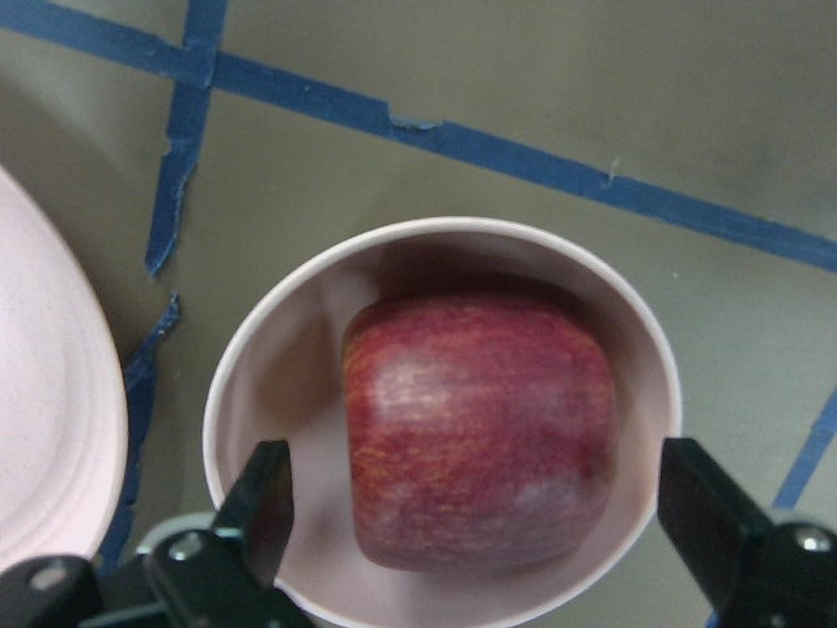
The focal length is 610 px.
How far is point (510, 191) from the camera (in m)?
0.188
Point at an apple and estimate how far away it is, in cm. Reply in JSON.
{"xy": [480, 393], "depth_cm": 13.4}
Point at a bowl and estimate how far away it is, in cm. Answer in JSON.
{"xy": [275, 389], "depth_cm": 17.2}
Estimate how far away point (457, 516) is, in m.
0.137
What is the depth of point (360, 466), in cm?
13.8
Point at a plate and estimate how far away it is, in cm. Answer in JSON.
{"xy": [62, 391], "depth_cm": 19.0}
